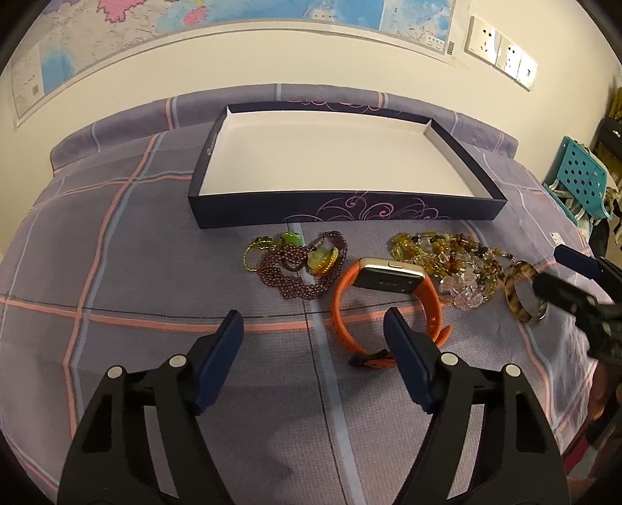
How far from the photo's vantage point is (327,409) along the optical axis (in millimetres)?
101

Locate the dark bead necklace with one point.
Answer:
(307, 268)

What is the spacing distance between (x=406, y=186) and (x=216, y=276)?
0.625 ft

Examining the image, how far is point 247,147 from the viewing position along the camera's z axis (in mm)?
234

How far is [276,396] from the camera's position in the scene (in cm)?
10.3

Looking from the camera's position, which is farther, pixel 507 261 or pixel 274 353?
pixel 507 261

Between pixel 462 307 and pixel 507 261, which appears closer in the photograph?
pixel 462 307

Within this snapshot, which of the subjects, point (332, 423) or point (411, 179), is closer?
point (332, 423)

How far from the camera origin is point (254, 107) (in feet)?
0.847

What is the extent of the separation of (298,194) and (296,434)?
142 millimetres

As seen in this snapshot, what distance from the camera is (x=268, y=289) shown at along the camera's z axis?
0.141 meters

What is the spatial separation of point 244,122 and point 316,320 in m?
0.258

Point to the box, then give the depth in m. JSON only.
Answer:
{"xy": [350, 208], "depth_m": 0.171}

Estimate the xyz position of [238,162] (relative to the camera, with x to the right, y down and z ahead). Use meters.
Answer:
(-0.073, -0.086, 0.216)

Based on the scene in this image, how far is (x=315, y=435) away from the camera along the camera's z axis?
0.302 feet

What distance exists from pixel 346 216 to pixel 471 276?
3.95 inches

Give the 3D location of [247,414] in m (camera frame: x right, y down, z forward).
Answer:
(-0.033, 0.082, 0.095)

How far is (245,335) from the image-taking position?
12.2 cm

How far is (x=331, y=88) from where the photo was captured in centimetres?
31.0

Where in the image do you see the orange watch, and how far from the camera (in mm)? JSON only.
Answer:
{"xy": [389, 295], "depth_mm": 146}
